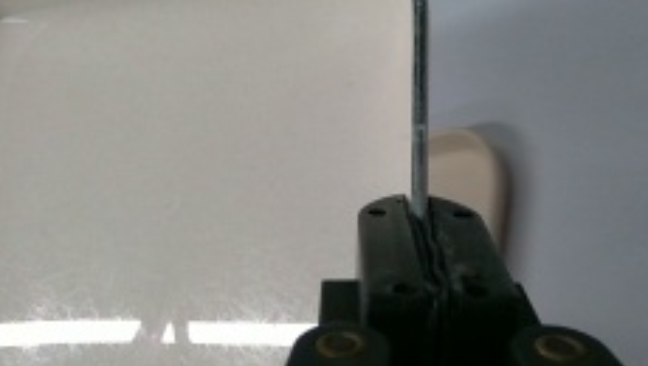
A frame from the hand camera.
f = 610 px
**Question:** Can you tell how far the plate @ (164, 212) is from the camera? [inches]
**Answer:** Approximately 7.6 in.

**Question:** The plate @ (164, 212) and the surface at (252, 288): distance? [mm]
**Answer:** approx 39 mm

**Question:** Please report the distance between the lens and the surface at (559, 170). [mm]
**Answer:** About 239 mm.

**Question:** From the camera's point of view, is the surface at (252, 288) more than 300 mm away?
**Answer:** no

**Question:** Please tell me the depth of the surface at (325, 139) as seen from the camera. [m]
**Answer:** 0.171 m, roughly.

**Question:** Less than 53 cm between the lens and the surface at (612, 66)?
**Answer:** yes

